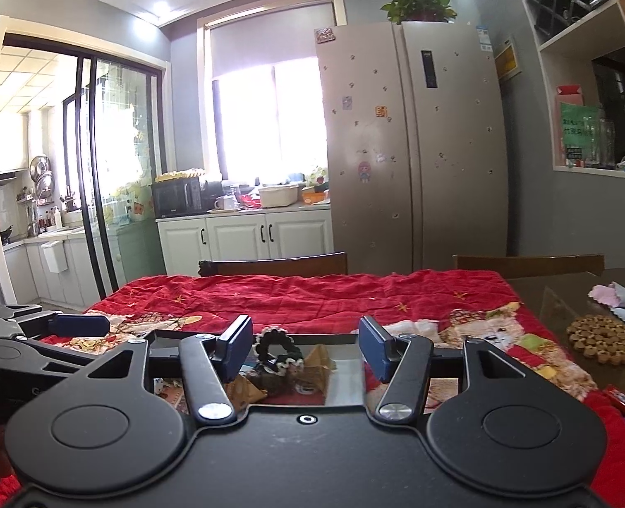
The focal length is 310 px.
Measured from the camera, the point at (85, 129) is 148.9 cm away.
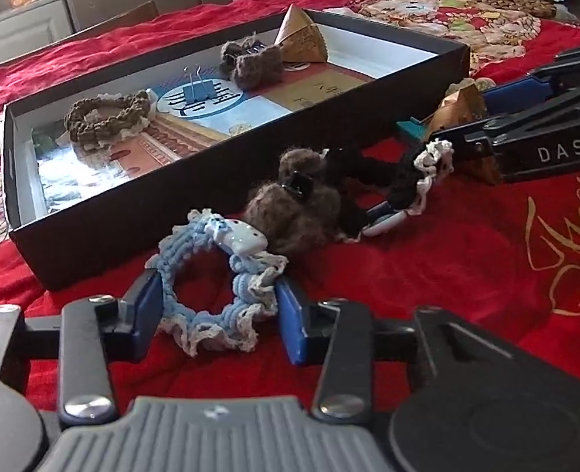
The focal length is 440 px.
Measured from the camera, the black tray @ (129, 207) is 19.1 cm away.
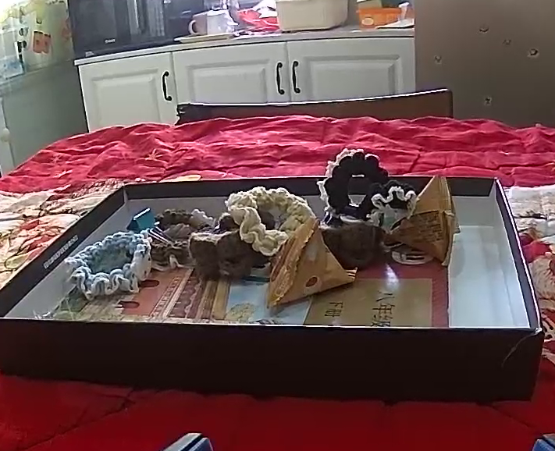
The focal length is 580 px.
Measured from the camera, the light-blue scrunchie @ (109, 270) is 41.0 cm away.
